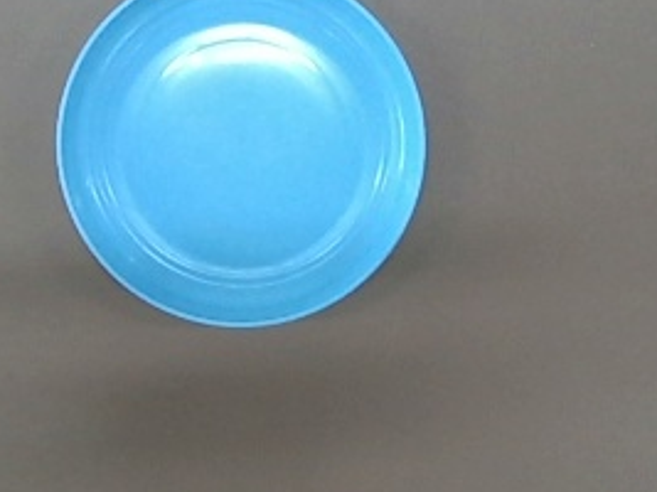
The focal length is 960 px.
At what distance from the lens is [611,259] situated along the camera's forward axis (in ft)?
1.849

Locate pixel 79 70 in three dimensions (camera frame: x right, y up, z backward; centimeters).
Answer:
(-13.1, 9.3, -49.6)

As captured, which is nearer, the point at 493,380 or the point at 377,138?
the point at 377,138

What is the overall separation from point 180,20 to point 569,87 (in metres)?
0.221

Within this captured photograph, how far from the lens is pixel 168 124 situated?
1.708 feet

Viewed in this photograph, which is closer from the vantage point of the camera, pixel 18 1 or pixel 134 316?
pixel 18 1

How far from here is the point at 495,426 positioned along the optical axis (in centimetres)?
57.7

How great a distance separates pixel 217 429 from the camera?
561mm

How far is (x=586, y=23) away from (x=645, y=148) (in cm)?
8.0

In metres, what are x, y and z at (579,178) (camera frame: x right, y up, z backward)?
(0.144, 0.039, -0.553)

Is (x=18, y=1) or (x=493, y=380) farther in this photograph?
(x=493, y=380)

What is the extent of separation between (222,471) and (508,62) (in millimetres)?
289

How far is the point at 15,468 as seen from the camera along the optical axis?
55.5 centimetres

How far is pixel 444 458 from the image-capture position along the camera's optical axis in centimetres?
57.8

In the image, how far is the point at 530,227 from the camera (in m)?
0.555

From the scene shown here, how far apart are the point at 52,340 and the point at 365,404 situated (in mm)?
185

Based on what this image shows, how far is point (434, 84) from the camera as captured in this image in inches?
21.04

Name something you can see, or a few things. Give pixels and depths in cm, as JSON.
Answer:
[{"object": "blue plate", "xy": [244, 146], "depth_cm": 52.7}]
